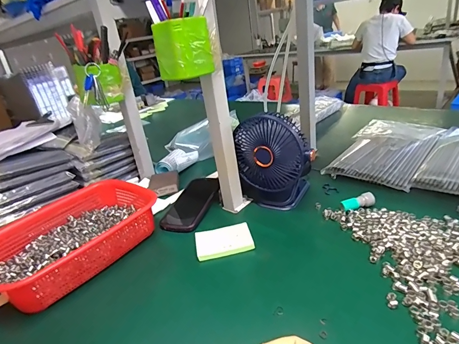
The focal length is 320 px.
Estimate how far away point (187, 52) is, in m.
0.461
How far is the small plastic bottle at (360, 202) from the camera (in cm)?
58.4
